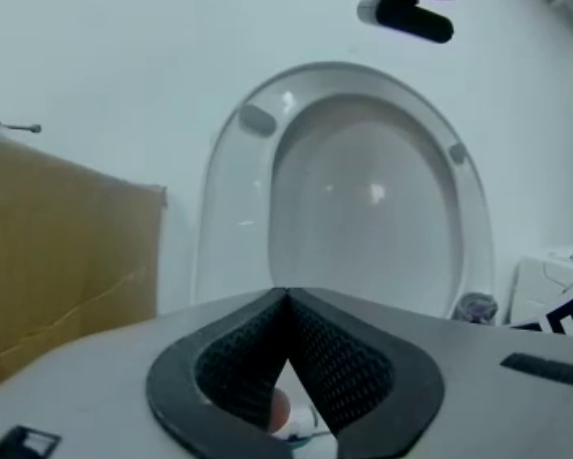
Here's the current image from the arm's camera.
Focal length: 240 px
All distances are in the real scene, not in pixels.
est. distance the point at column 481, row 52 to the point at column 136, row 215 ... 118.5 centimetres
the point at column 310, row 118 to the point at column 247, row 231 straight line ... 14.0 centimetres
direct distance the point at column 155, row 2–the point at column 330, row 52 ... 45.1 centimetres
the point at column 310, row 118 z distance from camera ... 24.6 centimetres
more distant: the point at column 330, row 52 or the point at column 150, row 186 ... the point at column 330, row 52
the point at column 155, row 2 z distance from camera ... 36.9 centimetres
